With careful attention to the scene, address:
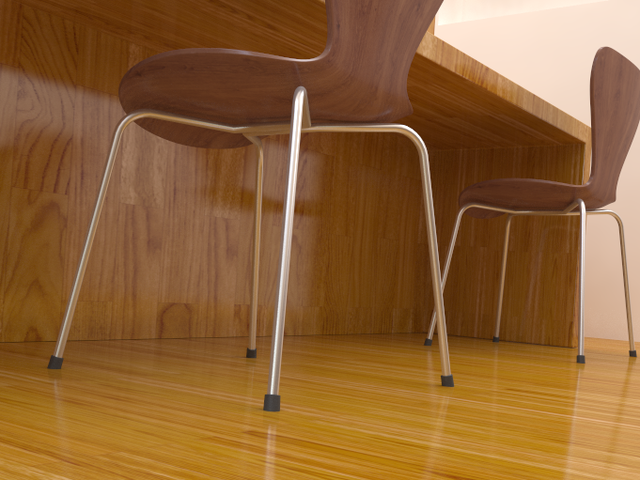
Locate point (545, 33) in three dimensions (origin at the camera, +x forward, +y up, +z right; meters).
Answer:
(3.22, 0.77, 0.84)

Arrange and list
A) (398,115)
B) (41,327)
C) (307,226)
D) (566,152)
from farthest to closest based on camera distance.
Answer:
(566,152) > (307,226) > (41,327) > (398,115)

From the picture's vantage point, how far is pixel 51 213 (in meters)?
1.41

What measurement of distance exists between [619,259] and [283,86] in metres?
2.30

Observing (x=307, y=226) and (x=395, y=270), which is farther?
(x=395, y=270)

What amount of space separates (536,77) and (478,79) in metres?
1.58

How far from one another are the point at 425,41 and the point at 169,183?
558mm

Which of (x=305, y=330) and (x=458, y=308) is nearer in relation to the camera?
(x=305, y=330)

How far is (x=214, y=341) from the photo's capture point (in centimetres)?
167

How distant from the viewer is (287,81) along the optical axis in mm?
979

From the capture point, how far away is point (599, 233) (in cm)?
304

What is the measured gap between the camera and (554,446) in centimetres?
77

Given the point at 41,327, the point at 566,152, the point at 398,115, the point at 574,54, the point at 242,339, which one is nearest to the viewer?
the point at 398,115

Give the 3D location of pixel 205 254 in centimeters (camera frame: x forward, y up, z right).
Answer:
(174, -3, -24)

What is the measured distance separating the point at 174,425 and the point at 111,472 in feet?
0.61

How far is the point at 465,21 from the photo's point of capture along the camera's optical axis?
3.65 metres

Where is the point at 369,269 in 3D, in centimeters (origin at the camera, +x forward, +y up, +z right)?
(229, -8, 13)

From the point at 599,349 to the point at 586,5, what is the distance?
4.71ft

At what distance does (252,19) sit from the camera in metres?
1.38

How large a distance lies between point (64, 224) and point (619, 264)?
7.09ft

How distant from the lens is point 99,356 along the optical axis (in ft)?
4.06

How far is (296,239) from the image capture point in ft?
6.58

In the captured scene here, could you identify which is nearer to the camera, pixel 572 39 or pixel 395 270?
pixel 395 270
